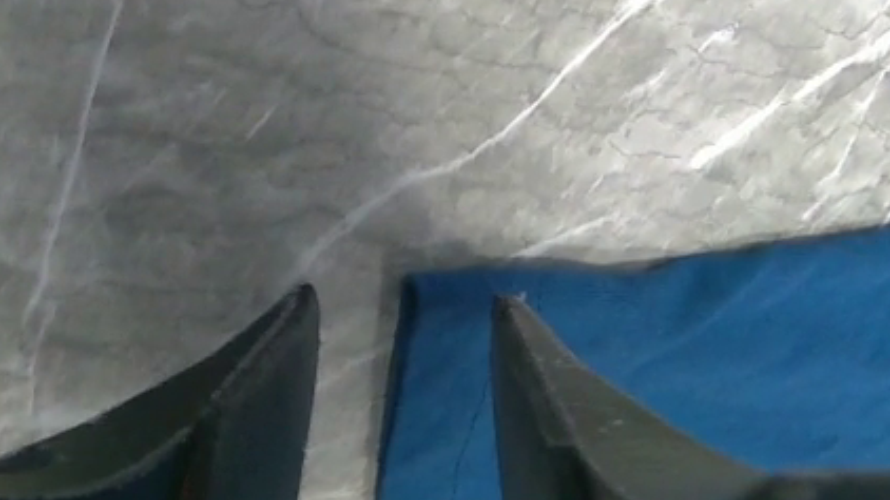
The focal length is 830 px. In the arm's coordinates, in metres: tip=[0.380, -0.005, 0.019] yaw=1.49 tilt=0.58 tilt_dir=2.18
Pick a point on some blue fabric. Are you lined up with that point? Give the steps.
Blue fabric: pixel (865, 349)
Going straight down, the gripper lands at: (380, 283)
Error right in the image ≈ 0.159 m
Error up in the image ≈ -0.072 m
Image right, in the arm's axes = (cos(yaw), sin(yaw)) = (cos(1.49), sin(1.49)) = (0.081, 0.997)
Image up, in the arm's axes = (-sin(yaw), cos(yaw)) = (-0.997, 0.081)
Move = error right × image right + error up × image up = 0.159 × (0.081, 0.997) + (-0.072) × (-0.997, 0.081) = (0.085, 0.153) m
Target = tip + move = (0.380, -0.005) + (0.085, 0.153) = (0.465, 0.148) m
Length of the move = √(0.085² + 0.153²) = 0.175 m
Lined up (within 0.02 m)? 0.175 ≥ 0.02, so no
